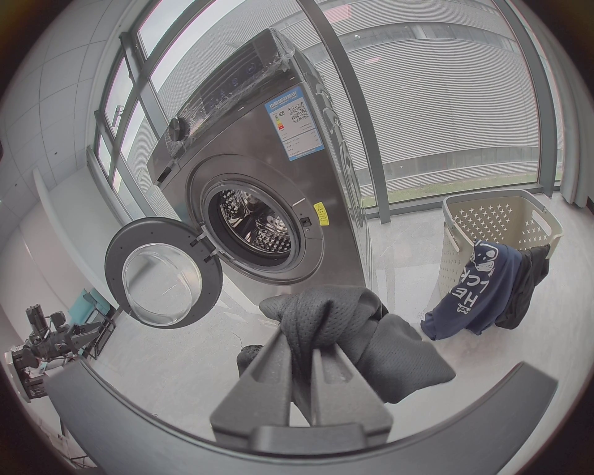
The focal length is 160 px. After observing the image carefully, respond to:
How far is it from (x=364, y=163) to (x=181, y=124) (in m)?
0.93

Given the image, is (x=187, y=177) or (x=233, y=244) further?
(x=233, y=244)

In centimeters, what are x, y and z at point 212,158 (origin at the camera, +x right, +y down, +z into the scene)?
(-19.7, -18.4, 32.6)

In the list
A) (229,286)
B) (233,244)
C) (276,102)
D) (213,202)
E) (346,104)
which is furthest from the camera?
(229,286)

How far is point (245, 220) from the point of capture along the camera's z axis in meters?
0.77

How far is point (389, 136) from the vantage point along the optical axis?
2.534 ft

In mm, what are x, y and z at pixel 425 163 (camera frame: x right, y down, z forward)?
(804, -466, 783)

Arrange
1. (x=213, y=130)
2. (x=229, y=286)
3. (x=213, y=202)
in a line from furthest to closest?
(x=229, y=286) → (x=213, y=202) → (x=213, y=130)

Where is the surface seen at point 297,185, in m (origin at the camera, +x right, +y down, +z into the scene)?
(0.000, -0.102, 0.306)

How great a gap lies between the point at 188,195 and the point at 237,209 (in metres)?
0.35

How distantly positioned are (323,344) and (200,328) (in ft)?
3.70

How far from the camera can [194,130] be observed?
275 millimetres

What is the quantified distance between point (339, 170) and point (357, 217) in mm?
137

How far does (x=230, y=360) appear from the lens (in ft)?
2.01

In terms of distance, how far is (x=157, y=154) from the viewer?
357mm

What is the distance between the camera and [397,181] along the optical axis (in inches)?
36.32

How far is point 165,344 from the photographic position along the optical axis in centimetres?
80.6

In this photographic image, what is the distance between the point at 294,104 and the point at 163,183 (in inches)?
20.00

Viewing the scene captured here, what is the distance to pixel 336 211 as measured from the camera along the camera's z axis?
315 mm

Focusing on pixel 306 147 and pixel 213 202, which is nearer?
pixel 306 147

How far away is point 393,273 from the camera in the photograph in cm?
66.6

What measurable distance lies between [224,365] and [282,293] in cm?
49.1

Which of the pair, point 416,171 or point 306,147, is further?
point 416,171
